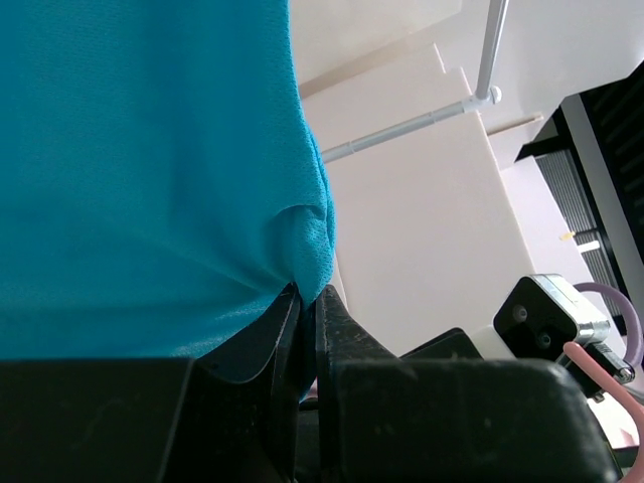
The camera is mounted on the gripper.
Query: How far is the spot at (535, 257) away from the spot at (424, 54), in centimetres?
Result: 140.4 cm
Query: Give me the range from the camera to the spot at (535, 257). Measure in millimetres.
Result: That's 1915 mm.
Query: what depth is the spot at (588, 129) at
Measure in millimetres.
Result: Depth: 3537 mm.
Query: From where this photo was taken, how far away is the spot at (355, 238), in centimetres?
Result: Looks like 87.6 cm.
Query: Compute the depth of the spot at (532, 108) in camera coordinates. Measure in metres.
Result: About 1.459 m.
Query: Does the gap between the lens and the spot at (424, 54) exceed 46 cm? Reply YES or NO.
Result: YES.
